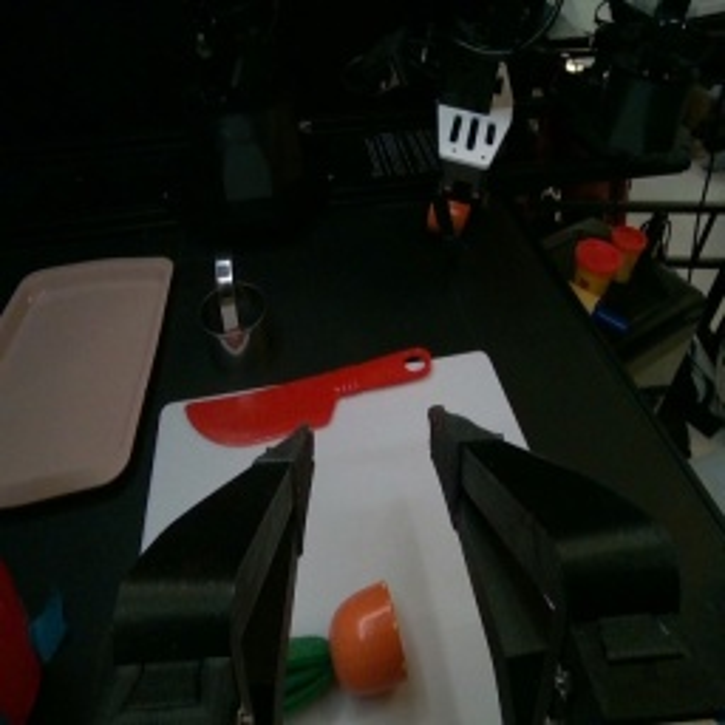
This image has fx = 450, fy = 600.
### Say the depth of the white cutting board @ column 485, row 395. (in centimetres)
approx. 37.0 cm

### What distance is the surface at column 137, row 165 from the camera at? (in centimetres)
approx. 59.0 cm

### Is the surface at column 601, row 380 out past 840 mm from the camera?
no

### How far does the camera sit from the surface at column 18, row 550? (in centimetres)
approx. 29.0 cm

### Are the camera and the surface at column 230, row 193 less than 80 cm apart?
yes

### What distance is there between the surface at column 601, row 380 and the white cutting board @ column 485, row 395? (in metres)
approx. 0.106 m

